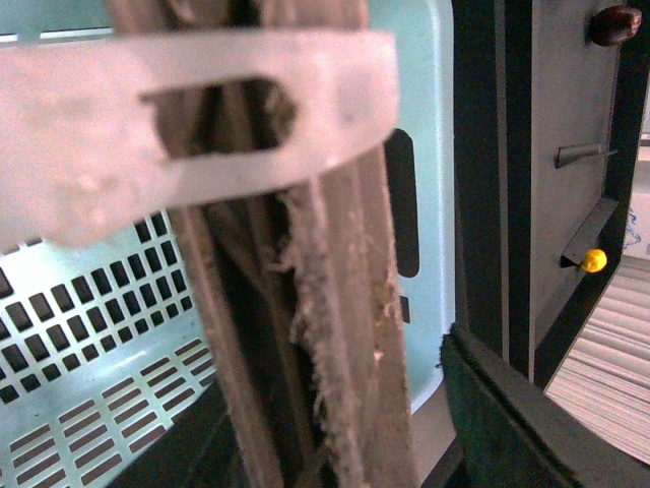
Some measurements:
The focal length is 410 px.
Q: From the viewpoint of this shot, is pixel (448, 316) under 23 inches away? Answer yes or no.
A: yes
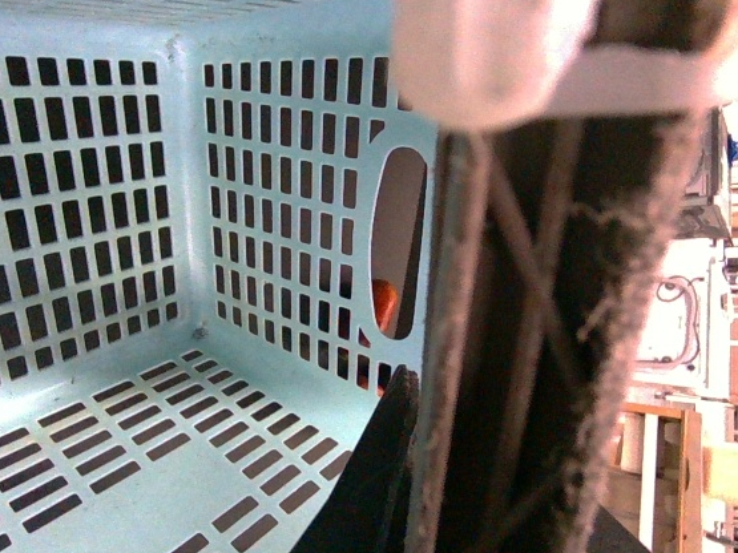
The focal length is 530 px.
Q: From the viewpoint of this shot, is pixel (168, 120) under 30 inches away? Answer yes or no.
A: yes
